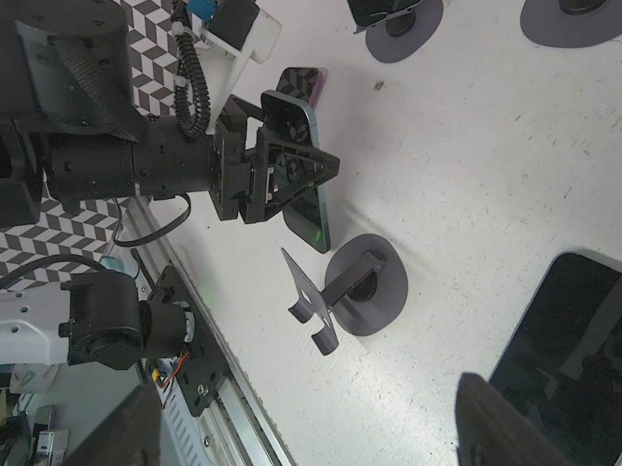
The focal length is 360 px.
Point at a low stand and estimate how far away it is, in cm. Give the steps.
Location: (364, 293)
Opposite edges: (295, 303), (407, 283)
Apparent size = √((407 − 295)² + (303 − 283)²) = 114 px
True size ≈ 10.0 cm
Depth = focal length × true size / apparent size = 360 × 10.0 / 114 = 31.6 cm
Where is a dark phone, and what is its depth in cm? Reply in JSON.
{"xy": [603, 332], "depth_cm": 21.8}
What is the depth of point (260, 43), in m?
0.260
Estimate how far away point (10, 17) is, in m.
0.180
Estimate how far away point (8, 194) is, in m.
0.222
